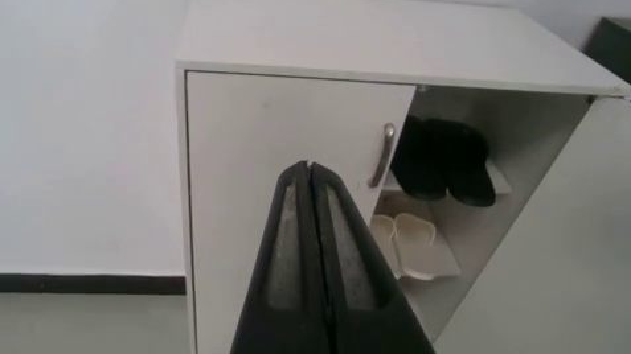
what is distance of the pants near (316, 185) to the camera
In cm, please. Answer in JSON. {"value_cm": null}
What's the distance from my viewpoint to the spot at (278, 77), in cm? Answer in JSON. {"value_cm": 45.1}
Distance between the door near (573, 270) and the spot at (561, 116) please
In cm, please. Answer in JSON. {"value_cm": 21.7}
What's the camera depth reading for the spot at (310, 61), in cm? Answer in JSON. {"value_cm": 46.7}
